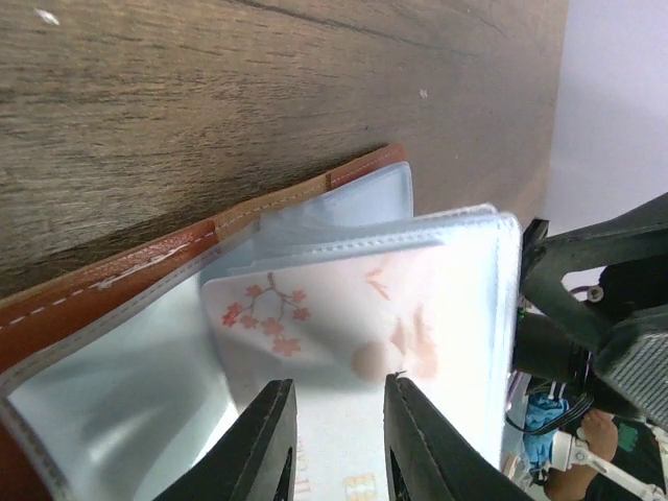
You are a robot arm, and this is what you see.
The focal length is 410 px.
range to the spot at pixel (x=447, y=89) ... 8 in
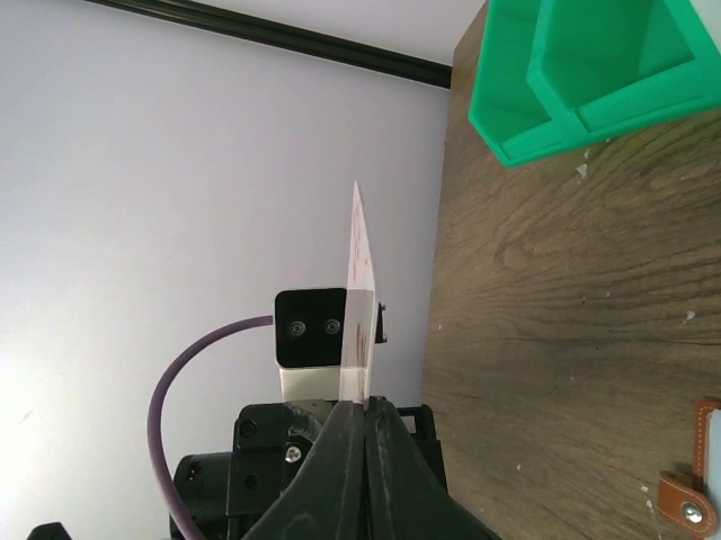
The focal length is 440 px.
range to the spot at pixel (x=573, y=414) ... 13 in
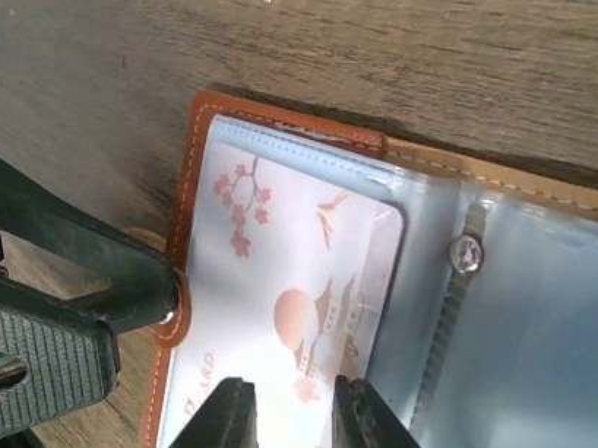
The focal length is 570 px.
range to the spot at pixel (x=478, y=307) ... 4 in
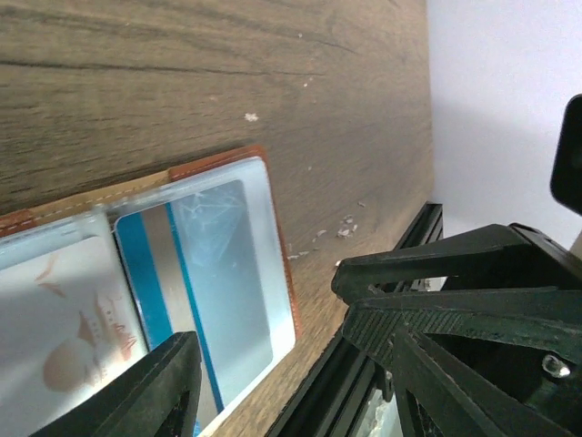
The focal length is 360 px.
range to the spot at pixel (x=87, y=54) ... 4 in
